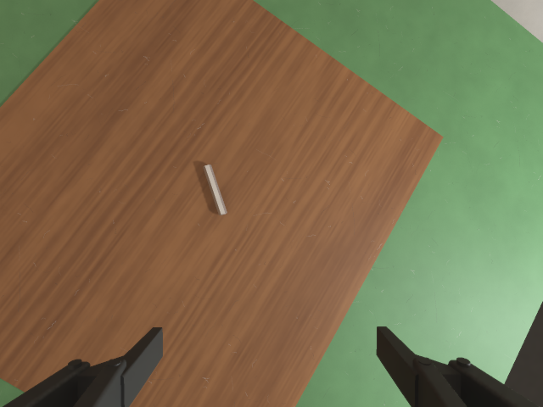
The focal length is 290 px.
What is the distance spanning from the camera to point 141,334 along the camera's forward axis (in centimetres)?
25.1

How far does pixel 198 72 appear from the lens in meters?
0.286

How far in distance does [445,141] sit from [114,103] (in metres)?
0.338

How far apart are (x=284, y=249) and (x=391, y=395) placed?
0.564ft

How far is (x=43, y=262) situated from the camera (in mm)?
246

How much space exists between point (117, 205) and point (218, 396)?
0.617 ft

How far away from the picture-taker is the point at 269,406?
0.260 m

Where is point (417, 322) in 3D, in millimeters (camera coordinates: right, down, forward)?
(145, 118, 292)

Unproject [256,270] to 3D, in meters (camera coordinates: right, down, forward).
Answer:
(-0.014, 0.062, 0.272)

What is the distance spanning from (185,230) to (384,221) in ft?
0.640

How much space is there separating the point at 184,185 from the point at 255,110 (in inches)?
3.96

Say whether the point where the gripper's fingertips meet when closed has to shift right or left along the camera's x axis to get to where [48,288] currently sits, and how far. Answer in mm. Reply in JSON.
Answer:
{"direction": "left", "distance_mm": 184}

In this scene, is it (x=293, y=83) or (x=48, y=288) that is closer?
(x=48, y=288)

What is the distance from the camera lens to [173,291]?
259 mm

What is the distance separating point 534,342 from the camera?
1.049m

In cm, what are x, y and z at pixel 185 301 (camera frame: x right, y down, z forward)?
(-7.6, 8.6, 26.0)

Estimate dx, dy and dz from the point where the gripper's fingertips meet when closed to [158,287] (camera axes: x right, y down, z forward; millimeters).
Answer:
(-98, 4, 108)

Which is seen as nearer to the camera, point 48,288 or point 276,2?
point 48,288

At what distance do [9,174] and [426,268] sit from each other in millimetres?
394

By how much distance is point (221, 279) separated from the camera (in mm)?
267

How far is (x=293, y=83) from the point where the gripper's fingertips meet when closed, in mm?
245

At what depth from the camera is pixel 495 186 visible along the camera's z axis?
0.325 metres

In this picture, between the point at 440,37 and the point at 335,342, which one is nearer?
the point at 335,342

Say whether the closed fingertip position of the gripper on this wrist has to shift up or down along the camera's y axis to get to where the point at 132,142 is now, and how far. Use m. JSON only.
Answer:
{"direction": "up", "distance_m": 0.126}

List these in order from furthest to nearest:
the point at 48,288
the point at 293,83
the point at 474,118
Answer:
the point at 474,118
the point at 293,83
the point at 48,288

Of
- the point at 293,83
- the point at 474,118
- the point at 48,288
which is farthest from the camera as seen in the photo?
the point at 474,118

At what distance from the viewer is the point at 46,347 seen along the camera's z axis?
23.9 centimetres
